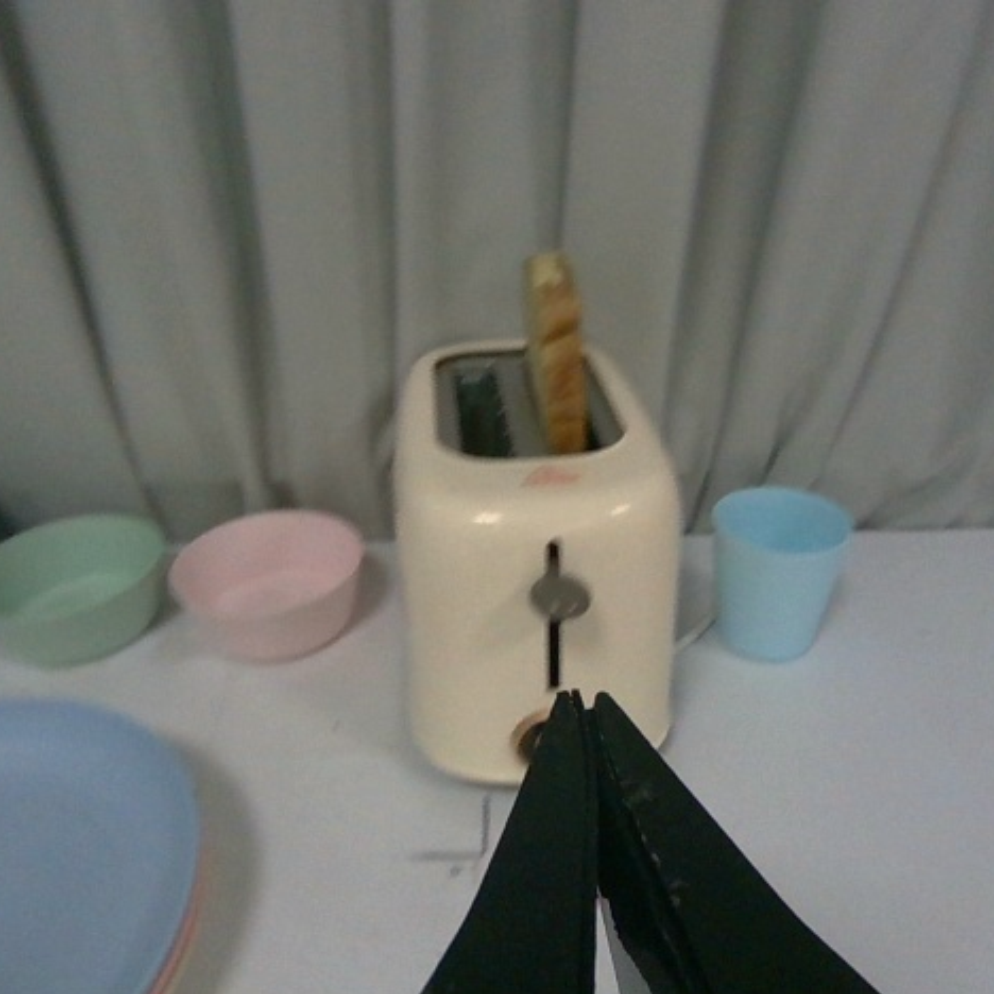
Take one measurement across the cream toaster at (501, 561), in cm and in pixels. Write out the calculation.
Physical size ~ 12.1 cm
Endpoints: (403, 568), (678, 549)
Size in pixels = sqrt((678 - 403)**2 + (568 - 549)**2) = 276 px
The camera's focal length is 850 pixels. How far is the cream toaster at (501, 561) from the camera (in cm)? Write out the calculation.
Distance from the camera = focal length * physical size / size in pixels = 850 * 12.1 / 276 = 37.3 cm
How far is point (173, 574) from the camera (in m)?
0.525
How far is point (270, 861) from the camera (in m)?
0.387
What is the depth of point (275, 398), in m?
0.548
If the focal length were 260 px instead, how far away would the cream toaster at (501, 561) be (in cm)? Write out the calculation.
Distance from the camera = focal length * physical size / size in pixels = 260 * 12.1 / 276 = 11.4 cm
